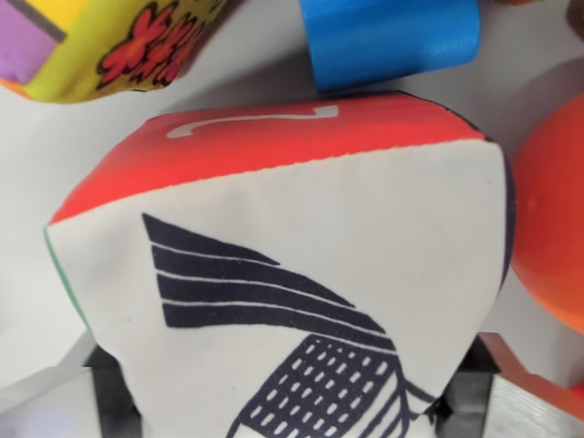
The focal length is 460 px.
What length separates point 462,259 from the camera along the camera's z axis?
9.2cm

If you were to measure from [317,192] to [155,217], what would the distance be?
0.029m

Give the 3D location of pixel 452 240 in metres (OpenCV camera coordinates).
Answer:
(0.030, 0.004, 0.090)

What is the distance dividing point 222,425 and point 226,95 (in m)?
0.096

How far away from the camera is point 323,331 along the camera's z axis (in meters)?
0.097

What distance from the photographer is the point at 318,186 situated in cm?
8.4

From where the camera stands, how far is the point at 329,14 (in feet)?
0.359

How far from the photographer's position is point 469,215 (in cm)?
8.9

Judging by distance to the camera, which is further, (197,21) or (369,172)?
(197,21)

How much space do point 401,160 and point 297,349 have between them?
45mm

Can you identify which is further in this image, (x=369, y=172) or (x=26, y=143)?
(x=26, y=143)

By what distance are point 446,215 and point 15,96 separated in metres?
0.138

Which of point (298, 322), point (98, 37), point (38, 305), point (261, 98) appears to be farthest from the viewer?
point (38, 305)

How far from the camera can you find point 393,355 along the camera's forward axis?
101 millimetres

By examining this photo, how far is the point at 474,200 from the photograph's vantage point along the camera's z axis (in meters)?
0.087

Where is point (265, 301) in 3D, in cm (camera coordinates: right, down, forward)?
(-0.7, 1.6, 9.3)

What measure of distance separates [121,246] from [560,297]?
4.00 inches

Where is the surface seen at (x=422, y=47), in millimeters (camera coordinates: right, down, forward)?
(30, -42, 112)

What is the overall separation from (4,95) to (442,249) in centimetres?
14.2

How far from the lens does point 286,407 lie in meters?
0.105

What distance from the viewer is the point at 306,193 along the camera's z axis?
8.4cm

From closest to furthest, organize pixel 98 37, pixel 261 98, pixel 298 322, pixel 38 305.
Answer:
pixel 98 37 < pixel 298 322 < pixel 261 98 < pixel 38 305

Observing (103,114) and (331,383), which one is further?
(103,114)
